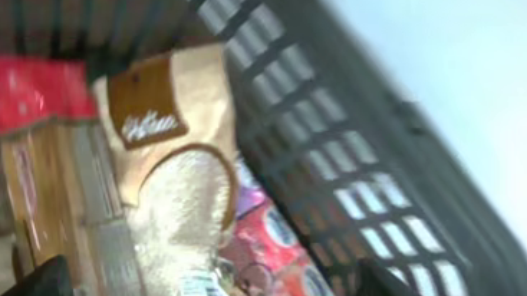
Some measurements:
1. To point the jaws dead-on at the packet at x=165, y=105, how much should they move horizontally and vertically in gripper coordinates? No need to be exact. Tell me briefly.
The gripper should go 4 cm left and 7 cm down.
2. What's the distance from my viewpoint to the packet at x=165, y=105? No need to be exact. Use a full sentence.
Judging by eye, the packet at x=165, y=105 is 35 cm from the camera.
